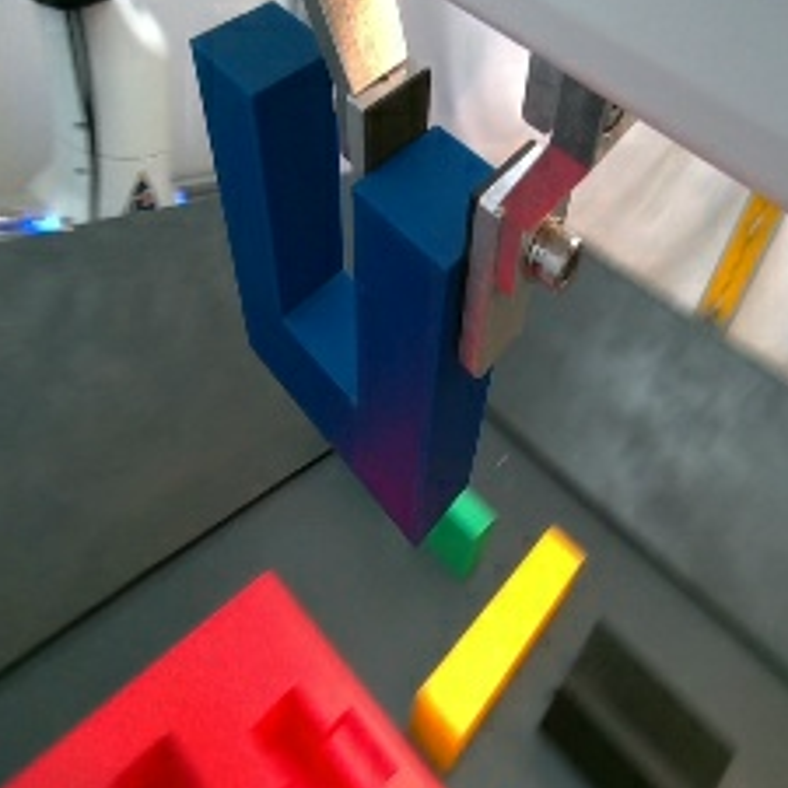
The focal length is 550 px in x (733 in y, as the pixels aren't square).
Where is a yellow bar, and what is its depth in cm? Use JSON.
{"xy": [453, 705], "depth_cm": 38.1}
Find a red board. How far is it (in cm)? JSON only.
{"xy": [253, 726], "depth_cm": 32.3}
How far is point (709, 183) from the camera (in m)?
0.658
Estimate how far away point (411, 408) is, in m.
0.155
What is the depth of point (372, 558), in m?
0.495
